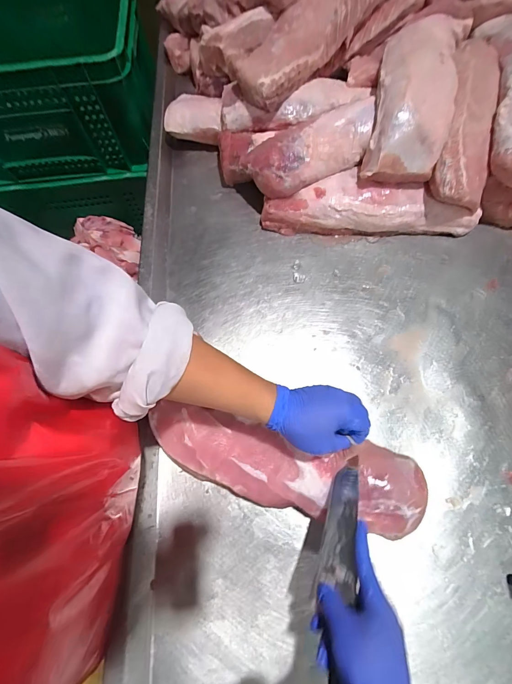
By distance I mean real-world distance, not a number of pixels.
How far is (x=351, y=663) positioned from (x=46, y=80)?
3.337ft

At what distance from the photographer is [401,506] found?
0.421 meters

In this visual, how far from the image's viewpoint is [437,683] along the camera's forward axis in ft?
1.275

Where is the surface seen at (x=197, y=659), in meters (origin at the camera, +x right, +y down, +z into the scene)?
(-0.074, 0.400, 0.409)

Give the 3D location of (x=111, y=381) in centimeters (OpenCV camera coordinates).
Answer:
(-14.3, 3.9, 32.1)

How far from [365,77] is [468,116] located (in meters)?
0.231

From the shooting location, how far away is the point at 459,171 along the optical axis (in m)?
0.578

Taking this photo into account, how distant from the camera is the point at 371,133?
59.4 centimetres

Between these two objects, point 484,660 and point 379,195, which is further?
point 379,195

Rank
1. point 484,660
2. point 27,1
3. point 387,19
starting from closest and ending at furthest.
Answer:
point 484,660 → point 387,19 → point 27,1

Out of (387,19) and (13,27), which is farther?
(13,27)

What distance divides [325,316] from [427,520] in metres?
0.349

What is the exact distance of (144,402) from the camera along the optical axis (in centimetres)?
32.4

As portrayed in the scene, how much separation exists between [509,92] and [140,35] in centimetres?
85.6

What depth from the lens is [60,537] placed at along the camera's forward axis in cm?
23.6

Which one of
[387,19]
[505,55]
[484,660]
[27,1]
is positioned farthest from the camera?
[27,1]

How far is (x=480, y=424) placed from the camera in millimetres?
509

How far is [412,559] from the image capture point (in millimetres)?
444

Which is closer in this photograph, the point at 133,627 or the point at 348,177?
the point at 133,627

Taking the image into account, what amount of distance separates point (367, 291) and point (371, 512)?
37.5 centimetres

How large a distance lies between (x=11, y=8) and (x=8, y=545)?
1.220 metres

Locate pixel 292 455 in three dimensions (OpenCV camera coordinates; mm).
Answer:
(50, 157, 451)

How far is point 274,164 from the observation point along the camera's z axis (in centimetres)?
60.6
